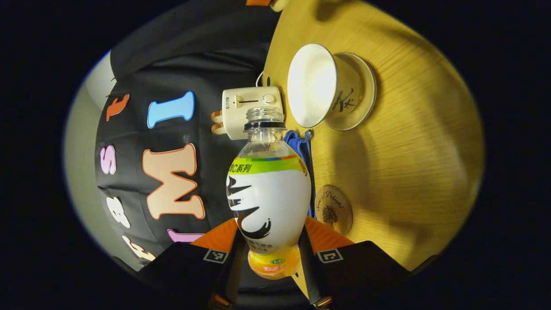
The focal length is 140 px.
[request] Would you say the surface at [165, 133] is behind the surface at [240, 256], depth-wise, from the camera's view? Write 1 for yes and 0 for no.
[reply] 1
[request] Estimate the distance from the camera to the toaster @ [236, 118]. Answer in a sentence.
[reply] The picture puts the toaster @ [236, 118] at a depth of 35.0 cm.
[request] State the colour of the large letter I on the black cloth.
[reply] The letter I is light blue.
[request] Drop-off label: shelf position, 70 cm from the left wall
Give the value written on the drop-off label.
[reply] 70 cm
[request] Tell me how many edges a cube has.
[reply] 12 edges
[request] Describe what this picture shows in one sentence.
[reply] A gripper with orange and black fingers is around a plastic drink bottle, with a wooden surface, a white cup, a small cream appliance and colourful letters on black cloth nearby.
[request] At what distance from the camera does the surface at [182, 73] appear? Answer in a sentence.
[reply] The surface at [182, 73] lies at roughly 55.8 cm from the camera.
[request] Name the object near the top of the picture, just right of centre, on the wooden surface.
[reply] It is a white cup or bowl-like vessel, lying on its side.
